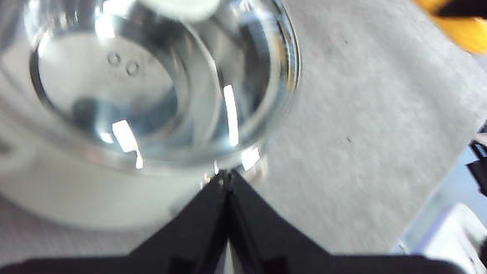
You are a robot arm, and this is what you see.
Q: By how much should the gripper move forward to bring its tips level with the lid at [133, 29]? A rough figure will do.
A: ~0.26 metres
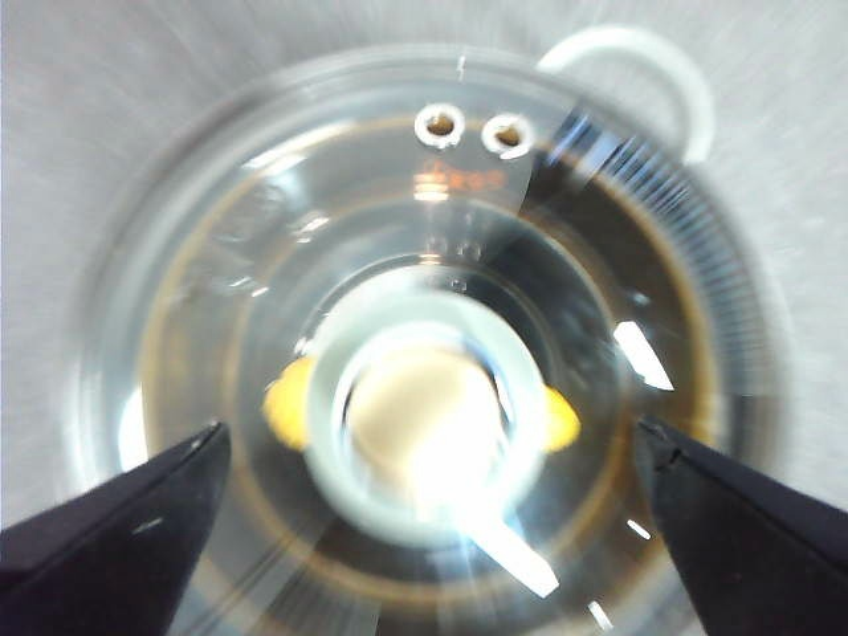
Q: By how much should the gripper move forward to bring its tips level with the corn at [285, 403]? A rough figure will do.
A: ~0.12 metres
